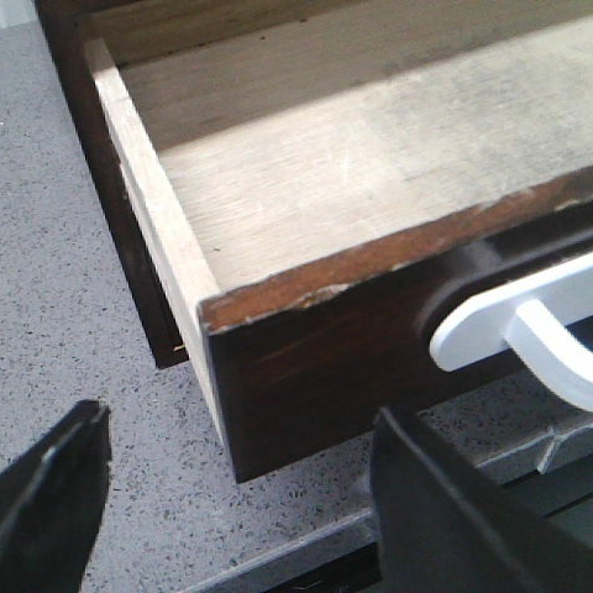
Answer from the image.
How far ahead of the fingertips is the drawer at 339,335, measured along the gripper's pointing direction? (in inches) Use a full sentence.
Moving straight along its axis, the tool tip reaches the level of the drawer at 339,335 after 1.0 inches.

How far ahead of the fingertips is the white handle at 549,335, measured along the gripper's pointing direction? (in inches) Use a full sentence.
Moving straight along its axis, the tool tip reaches the level of the white handle at 549,335 after 1.2 inches.

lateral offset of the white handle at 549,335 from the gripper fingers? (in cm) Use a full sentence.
Seen from the wrist camera, the white handle at 549,335 is offset from the fingertips by 7.3 centimeters right.

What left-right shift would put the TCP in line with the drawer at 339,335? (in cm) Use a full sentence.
The sideways correction needed to align the end effector with the drawer at 339,335 is 2.3 centimeters right.

